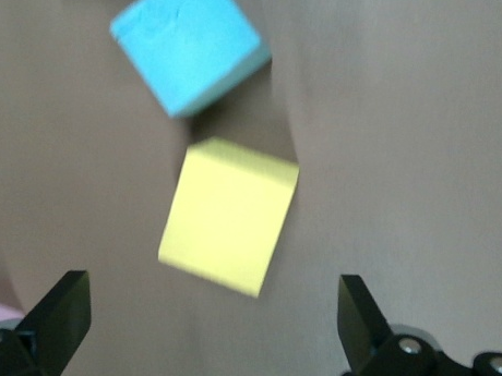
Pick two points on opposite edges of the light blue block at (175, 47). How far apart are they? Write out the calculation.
Physical size ≈ 6.2 cm
Edges: (140, 73), (236, 4)
Size in the image = √((236 − 140)² + (73 − 4)²) = 118 px
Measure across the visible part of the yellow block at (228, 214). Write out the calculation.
Physical size ≈ 5.9 cm
Edges: (175, 196), (279, 232)
Size in the image = √((279 − 175)² + (232 − 196)²) = 110 px
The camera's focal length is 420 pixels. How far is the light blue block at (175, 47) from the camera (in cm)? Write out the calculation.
Depth = focal length × physical size ÷ size in the image = 420 × 6.2 ÷ 118 = 22.1 cm
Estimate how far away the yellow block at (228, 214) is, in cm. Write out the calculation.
Depth = focal length × physical size ÷ size in the image = 420 × 5.9 ÷ 110 = 22.5 cm
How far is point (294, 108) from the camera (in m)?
0.272
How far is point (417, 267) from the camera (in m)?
0.269
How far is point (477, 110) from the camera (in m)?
0.253
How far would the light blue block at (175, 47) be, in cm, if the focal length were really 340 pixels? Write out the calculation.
Depth = focal length × physical size ÷ size in the image = 340 × 6.2 ÷ 118 = 17.9 cm
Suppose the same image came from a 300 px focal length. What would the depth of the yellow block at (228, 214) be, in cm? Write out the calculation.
Depth = focal length × physical size ÷ size in the image = 300 × 5.9 ÷ 110 = 16.1 cm
